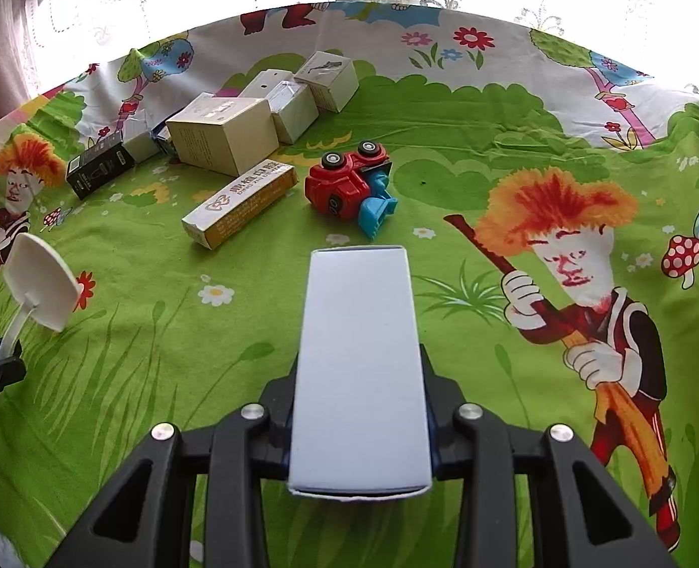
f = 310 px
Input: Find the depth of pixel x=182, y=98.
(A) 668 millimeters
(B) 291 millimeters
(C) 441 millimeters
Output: (B) 291 millimeters
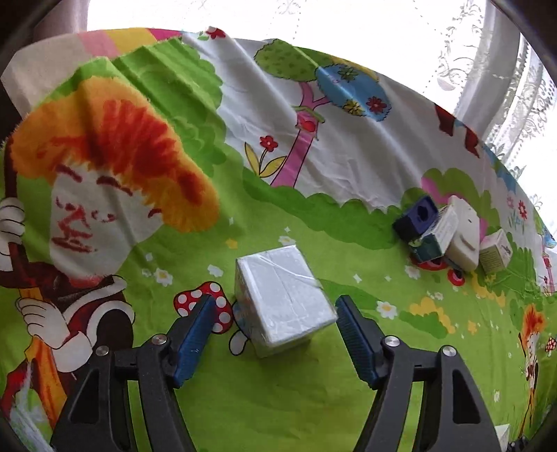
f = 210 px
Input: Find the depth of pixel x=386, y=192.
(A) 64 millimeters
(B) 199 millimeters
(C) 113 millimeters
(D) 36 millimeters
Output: (B) 199 millimeters
